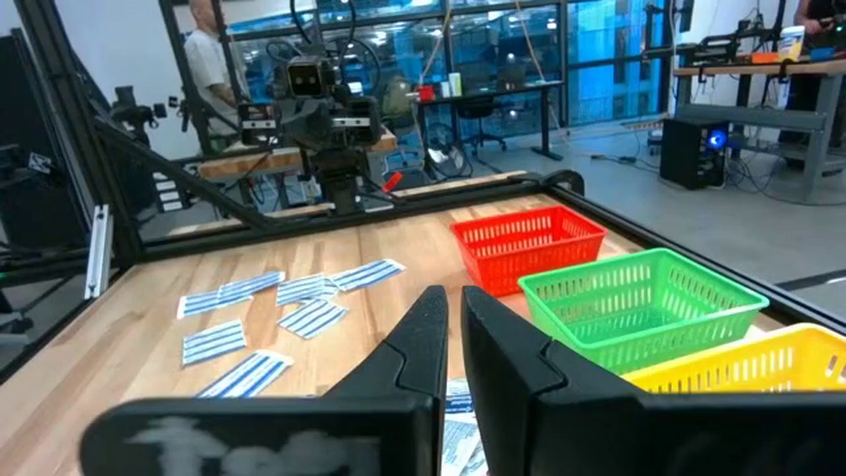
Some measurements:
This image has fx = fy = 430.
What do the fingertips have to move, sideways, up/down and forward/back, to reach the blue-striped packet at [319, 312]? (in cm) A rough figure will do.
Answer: 12 to the left, then 20 down, then 33 forward
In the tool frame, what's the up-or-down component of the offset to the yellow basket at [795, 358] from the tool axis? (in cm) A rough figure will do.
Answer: 12 down
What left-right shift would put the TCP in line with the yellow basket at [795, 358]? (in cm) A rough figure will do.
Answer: 24 to the right
